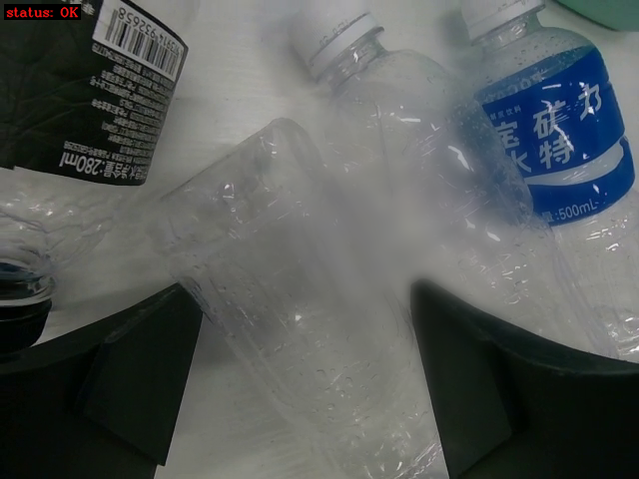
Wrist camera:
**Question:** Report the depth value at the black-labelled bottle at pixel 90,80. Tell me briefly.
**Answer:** In camera coordinates, the black-labelled bottle at pixel 90,80 has a depth of 8.6 cm.

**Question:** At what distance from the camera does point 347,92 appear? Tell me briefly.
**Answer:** Seen from the camera, point 347,92 lies at a depth of 16.8 cm.

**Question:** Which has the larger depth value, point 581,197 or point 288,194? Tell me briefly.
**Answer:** Of point 581,197 and point 288,194, the camera is farther from point 581,197.

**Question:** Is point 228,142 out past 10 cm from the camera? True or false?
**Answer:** True.

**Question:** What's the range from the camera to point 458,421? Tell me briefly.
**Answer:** Looking through the camera, point 458,421 is about 10.1 cm away.

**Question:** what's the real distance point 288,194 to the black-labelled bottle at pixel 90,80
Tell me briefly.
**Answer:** The real-world distance between point 288,194 and the black-labelled bottle at pixel 90,80 is approximately 7.6 cm.

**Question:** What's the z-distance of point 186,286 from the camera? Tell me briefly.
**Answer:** Point 186,286 lies at roughly 14.1 cm from the camera.

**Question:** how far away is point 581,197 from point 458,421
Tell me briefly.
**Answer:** Going straight from point 458,421 to point 581,197 covers 13.0 cm.

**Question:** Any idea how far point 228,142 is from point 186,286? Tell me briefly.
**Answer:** A string stretched from point 228,142 to point 186,286 would measure 6.0 cm.

